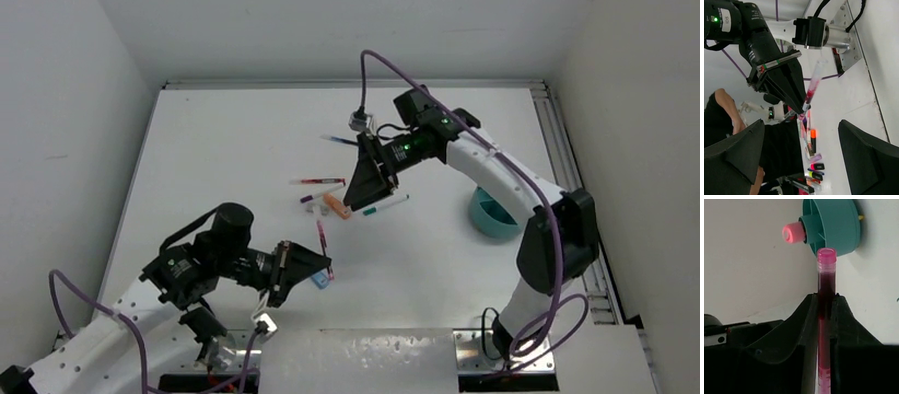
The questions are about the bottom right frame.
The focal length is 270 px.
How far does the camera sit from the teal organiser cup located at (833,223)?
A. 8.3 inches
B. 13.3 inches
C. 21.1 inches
C
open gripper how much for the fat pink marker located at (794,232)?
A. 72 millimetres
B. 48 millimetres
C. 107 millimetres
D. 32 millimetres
B
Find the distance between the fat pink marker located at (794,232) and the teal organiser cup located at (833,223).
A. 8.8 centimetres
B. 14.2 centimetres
A
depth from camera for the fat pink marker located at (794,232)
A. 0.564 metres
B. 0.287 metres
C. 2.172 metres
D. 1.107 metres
A
